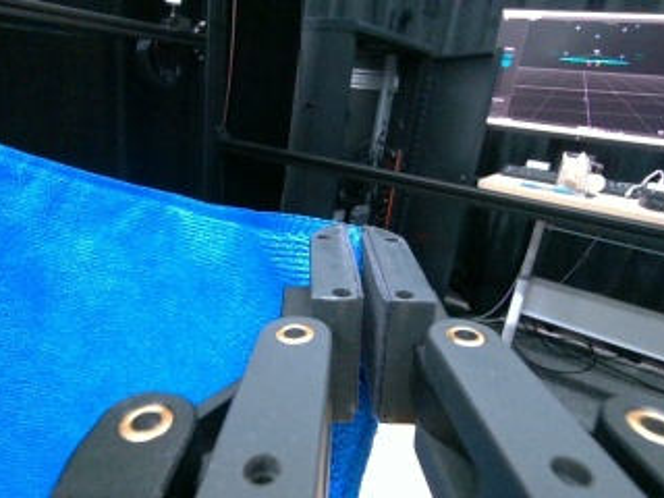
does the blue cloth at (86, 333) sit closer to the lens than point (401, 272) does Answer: no
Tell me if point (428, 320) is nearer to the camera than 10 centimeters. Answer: yes
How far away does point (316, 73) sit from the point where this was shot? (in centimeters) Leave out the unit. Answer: 154.0
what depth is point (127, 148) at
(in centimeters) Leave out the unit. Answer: 137.1
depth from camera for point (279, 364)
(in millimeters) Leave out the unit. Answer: 64
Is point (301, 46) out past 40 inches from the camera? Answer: yes
